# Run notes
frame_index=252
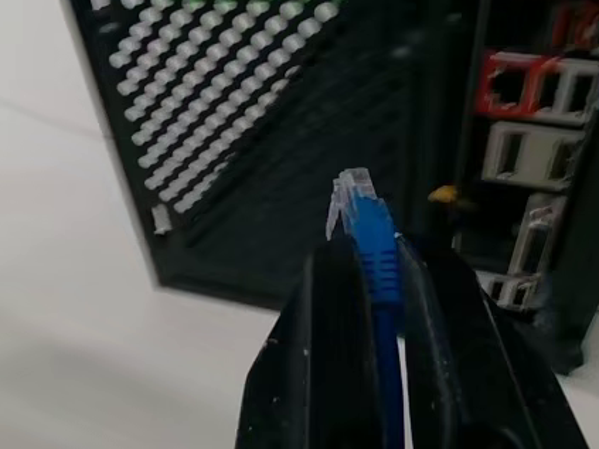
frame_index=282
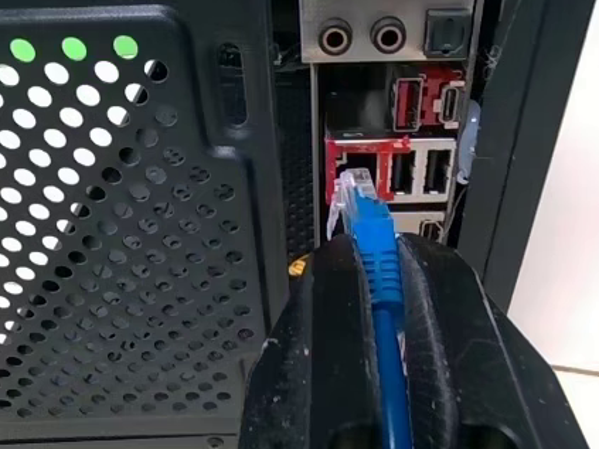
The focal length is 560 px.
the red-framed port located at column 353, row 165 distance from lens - 137 mm
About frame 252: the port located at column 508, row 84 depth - 157 mm
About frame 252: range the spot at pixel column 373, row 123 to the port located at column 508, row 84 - 43 mm
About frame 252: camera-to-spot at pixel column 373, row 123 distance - 177 mm
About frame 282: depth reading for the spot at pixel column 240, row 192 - 139 mm
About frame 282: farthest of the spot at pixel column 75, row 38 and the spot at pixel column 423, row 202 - The spot at pixel column 423, row 202
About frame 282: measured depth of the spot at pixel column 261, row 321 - 169 mm
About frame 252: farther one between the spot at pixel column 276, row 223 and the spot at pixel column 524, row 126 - The spot at pixel column 276, row 223
